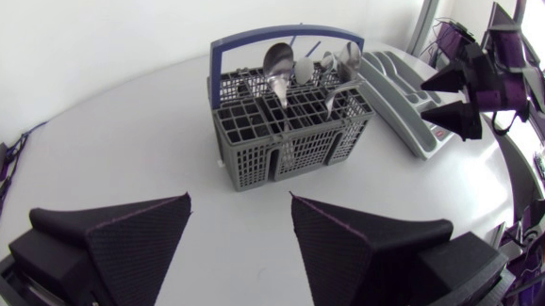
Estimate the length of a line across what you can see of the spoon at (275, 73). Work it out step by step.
True span ≈ 3.2 cm
Edges: (263, 72), (290, 76)
Span in pixels = √((290 − 263)² + (76 − 72)²) = 27 px
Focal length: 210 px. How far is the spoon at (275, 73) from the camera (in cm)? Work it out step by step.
Distance = focal length × true span ÷ span in pixels = 210 × 3.2 ÷ 27 = 24.9 cm
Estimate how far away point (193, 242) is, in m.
0.276
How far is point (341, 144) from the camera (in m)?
0.317
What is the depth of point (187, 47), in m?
0.555
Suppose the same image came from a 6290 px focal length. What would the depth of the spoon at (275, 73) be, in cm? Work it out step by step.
Distance = focal length × true span ÷ span in pixels = 6290 × 3.2 ÷ 27 = 745.5 cm
